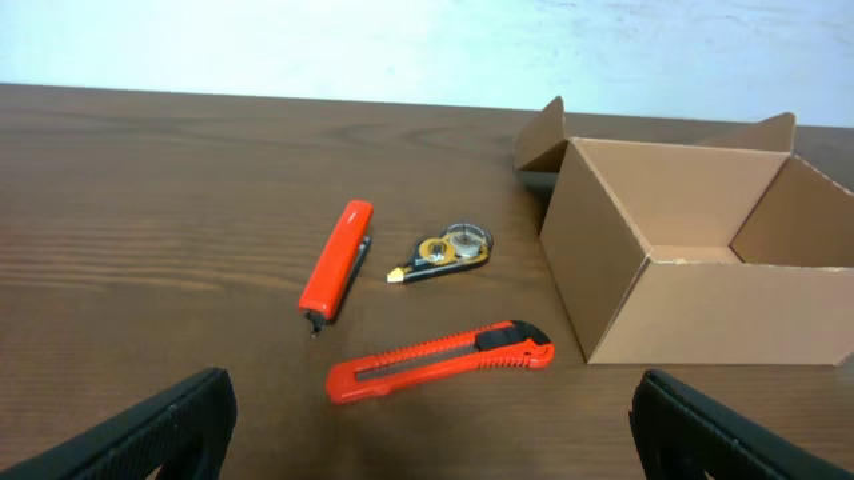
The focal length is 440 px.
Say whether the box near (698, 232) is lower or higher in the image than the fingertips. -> higher
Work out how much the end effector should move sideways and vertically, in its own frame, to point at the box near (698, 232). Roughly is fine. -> 24 cm to the right, 9 cm down
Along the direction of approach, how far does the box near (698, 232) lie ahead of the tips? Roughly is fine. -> 29 cm
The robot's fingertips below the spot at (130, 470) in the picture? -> no
